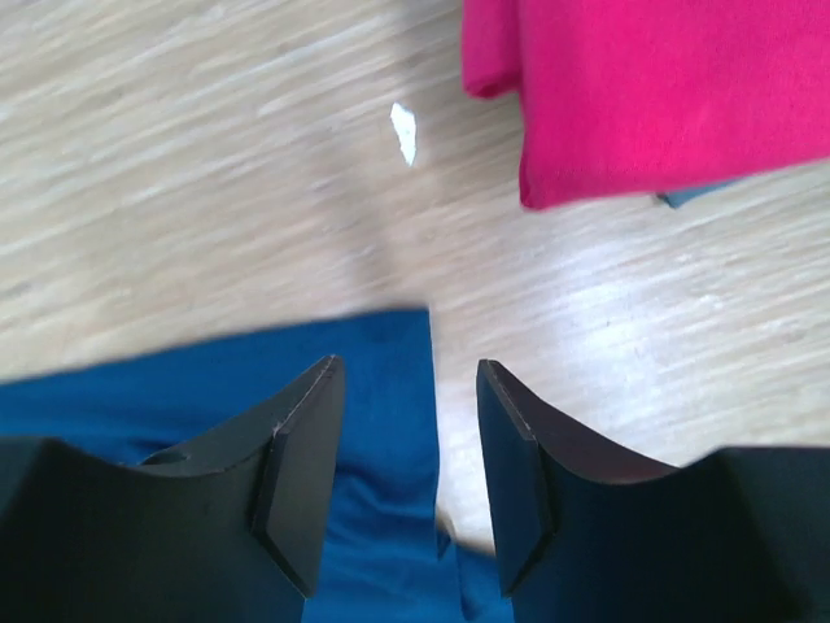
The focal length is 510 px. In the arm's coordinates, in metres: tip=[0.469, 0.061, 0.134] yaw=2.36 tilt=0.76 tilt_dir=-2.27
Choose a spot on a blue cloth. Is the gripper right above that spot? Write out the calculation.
Blue cloth: pixel (391, 570)
Spot straight below the gripper: (428, 318)
Error right in the image ≈ -0.020 m
Error up in the image ≈ -0.148 m
Image right, in the arm's axes = (cos(yaw), sin(yaw)) = (cos(2.36), sin(2.36)) = (-0.710, 0.704)
Image up, in the arm's axes = (-sin(yaw), cos(yaw)) = (-0.704, -0.710)
Move = error right × image right + error up × image up = -0.020 × (-0.710, 0.704) + (-0.148) × (-0.704, -0.710) = (0.118, 0.091) m
Goal = tip + move = (0.469, 0.061) + (0.118, 0.091) = (0.587, 0.152) m
Length of the move = √(0.118² + 0.091²) = 0.149 m
Lined up (within 0.02 m)? 0.149 ≥ 0.02, so no
